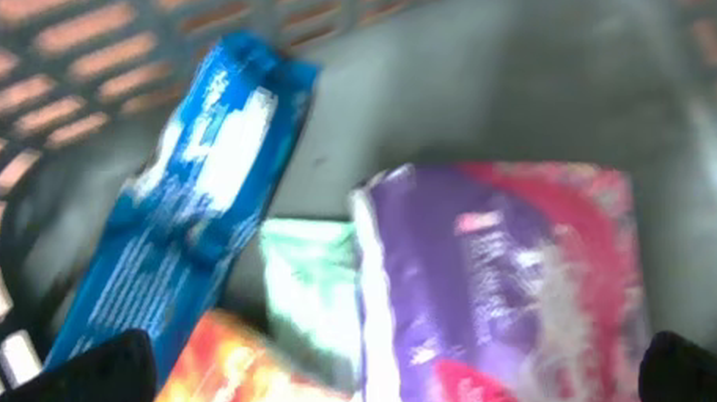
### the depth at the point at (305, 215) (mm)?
254 mm

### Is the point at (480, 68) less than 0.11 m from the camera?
No

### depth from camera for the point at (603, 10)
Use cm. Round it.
27 cm

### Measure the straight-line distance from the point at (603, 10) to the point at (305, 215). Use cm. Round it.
20 cm

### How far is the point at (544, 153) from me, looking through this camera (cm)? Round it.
27 cm

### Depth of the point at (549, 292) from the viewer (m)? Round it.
0.19 m

